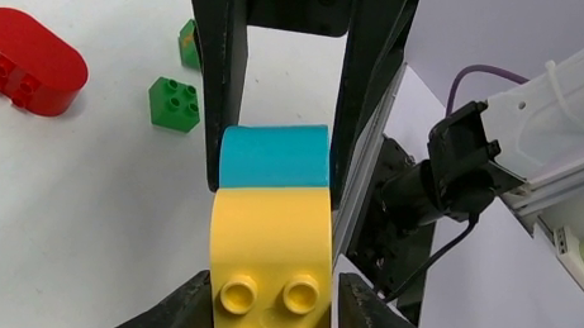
1. In actual dimensions, is the teal lego at (274, 157) or the yellow lego at (270, 322) shorter in length?
teal lego
2. Which way in the image, up or down, should the robot move the yellow lego at (270, 322) to put it at the teal lego at (274, 157)?
up
